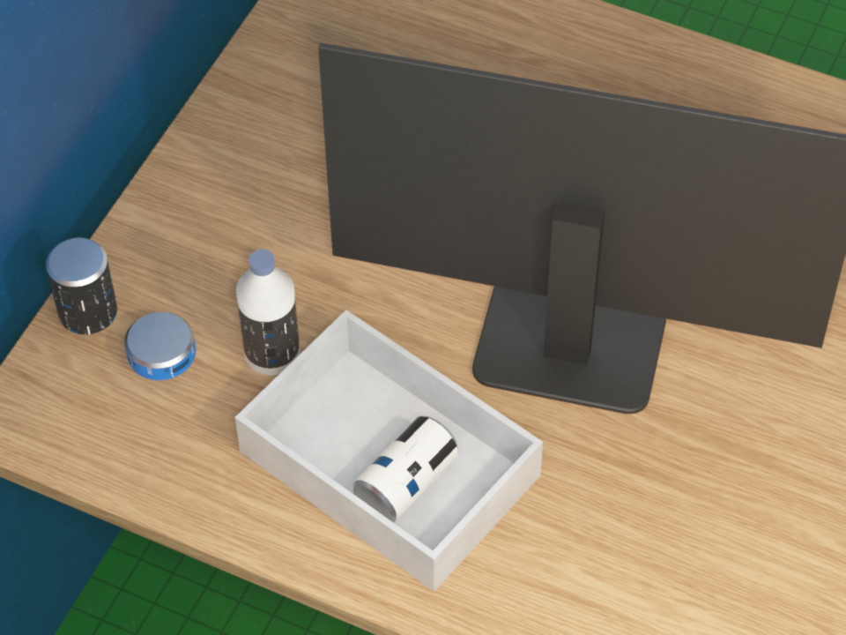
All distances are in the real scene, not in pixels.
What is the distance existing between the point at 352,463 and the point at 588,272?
0.364 metres

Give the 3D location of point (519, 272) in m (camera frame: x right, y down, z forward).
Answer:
(0.115, -0.053, 2.542)

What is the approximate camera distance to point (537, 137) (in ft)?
7.666

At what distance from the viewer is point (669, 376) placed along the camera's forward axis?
8.580 ft

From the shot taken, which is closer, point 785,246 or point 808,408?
point 785,246

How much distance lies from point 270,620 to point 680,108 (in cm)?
133.3

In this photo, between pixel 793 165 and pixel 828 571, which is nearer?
pixel 793 165

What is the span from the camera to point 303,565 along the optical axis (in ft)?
8.086

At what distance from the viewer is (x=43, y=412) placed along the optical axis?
2.591m

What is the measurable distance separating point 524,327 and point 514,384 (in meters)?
0.086

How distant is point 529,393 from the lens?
8.516 feet

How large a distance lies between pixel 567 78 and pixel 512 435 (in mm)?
622

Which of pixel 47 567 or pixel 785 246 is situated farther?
pixel 47 567

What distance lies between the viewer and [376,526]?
7.972 feet

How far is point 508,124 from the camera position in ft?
7.648

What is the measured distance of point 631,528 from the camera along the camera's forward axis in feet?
8.169

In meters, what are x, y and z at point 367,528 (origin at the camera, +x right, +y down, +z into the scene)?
(-0.064, 0.243, 2.452)

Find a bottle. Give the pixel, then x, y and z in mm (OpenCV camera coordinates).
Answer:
(267,315), at (-184, -3, 2519)
